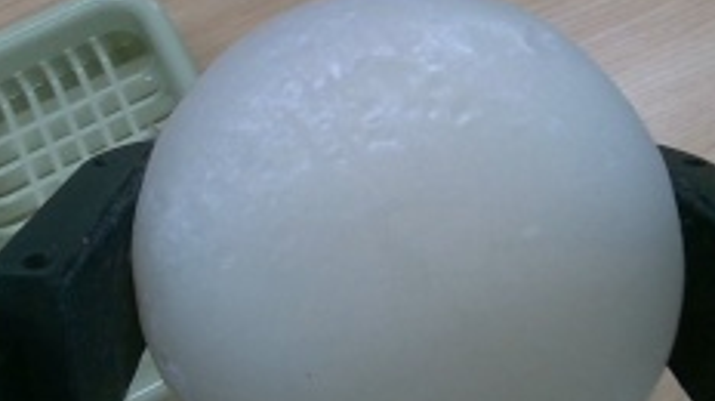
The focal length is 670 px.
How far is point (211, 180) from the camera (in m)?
0.074
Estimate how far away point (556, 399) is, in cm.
7.0
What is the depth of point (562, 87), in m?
0.075
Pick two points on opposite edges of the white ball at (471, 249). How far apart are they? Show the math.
Physical size ≈ 6.3 cm
Opposite edges: (137, 249), (679, 249)
Apparent size = 679 - 137 = 542 px
